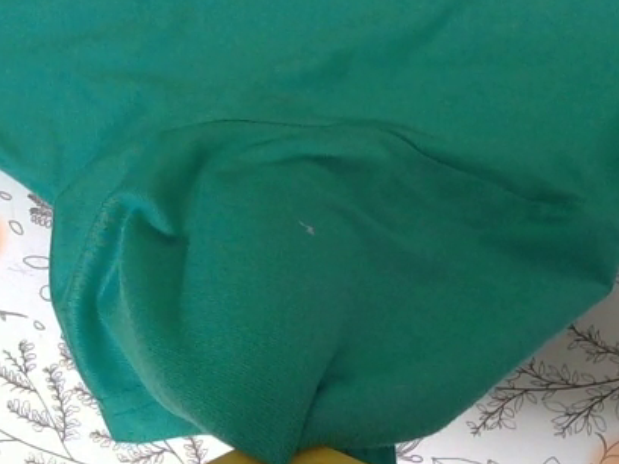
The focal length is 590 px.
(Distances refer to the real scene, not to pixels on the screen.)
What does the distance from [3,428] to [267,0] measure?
0.561 ft

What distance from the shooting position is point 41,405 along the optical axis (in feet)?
0.640

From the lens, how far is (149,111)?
191 mm

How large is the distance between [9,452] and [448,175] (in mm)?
173

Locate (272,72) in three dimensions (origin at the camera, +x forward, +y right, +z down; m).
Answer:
(0.194, -0.012, -0.052)

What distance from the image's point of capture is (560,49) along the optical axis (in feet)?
0.640

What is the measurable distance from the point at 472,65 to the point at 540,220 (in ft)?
0.177

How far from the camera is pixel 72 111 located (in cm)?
19.4

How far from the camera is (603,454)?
18.8cm

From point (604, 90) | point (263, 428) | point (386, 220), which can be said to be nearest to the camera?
point (263, 428)

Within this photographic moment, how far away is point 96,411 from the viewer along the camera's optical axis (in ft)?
0.638

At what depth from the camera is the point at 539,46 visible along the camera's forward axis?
0.195 meters

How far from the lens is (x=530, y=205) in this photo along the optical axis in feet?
0.602

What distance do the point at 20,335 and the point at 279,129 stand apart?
114 millimetres

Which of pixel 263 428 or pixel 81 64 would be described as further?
pixel 81 64

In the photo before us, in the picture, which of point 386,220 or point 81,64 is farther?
point 81,64

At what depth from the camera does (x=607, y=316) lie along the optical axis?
7.55 inches

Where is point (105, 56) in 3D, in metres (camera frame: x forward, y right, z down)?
(0.196, -0.069, -0.059)

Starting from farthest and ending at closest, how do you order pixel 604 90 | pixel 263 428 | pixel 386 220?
pixel 604 90, pixel 386 220, pixel 263 428

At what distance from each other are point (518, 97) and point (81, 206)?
0.142 m

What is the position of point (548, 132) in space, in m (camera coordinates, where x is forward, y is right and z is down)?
(0.190, 0.074, -0.031)
